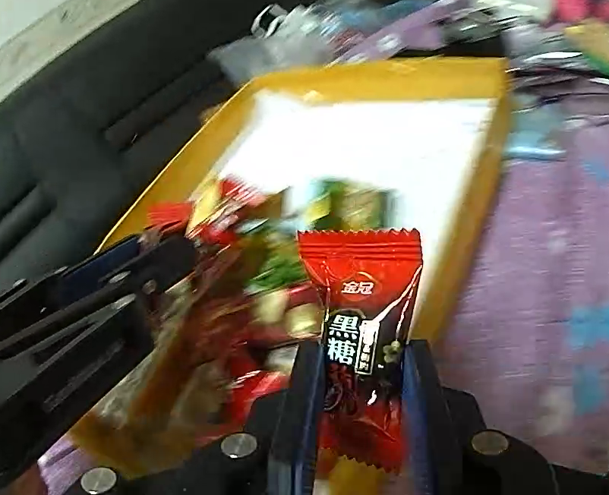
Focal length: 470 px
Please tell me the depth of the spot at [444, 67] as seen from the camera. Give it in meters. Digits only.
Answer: 0.308
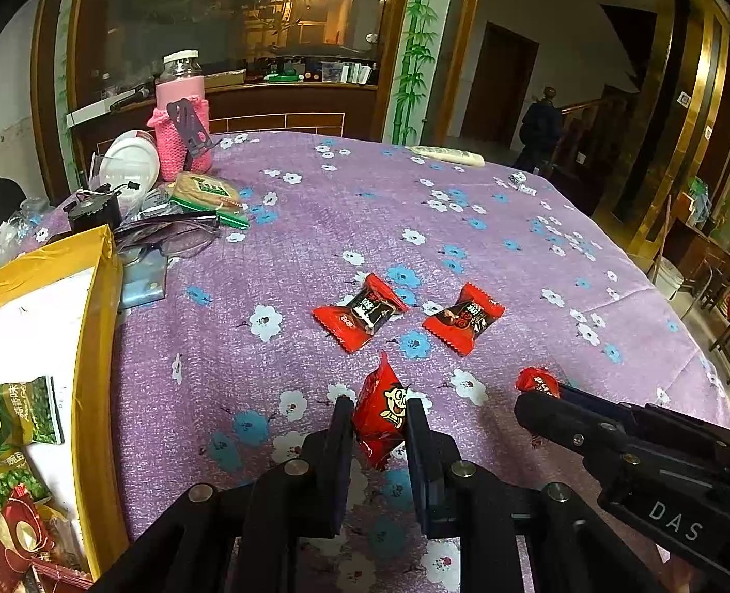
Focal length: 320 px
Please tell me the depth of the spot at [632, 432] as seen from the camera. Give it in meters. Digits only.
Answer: 0.097
